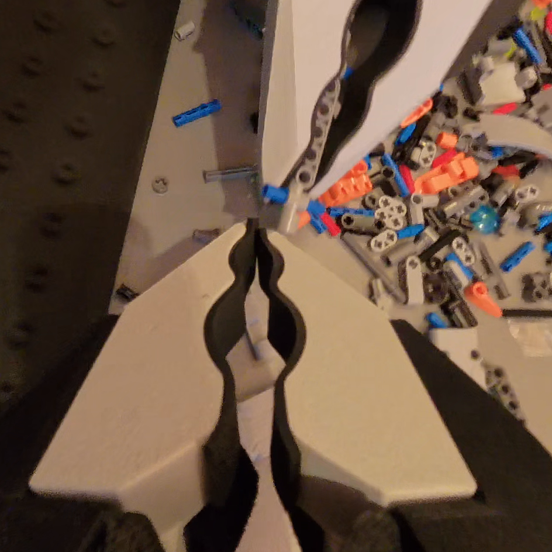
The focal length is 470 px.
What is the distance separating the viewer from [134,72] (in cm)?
20.4

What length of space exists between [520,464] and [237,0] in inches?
9.71

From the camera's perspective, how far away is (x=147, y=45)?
21.0cm

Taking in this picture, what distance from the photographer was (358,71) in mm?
162

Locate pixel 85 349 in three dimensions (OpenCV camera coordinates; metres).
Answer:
(-0.035, 0.014, 0.085)

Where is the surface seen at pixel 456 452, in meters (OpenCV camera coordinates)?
(0.026, 0.026, 0.070)

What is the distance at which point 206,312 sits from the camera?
9.5 centimetres

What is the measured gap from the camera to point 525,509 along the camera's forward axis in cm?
6.4

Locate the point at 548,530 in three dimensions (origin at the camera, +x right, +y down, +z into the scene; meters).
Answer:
(0.034, 0.032, 0.061)

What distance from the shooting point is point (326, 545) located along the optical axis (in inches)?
7.81

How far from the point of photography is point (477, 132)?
254mm

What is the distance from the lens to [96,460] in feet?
0.22

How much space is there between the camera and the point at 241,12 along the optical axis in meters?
0.24
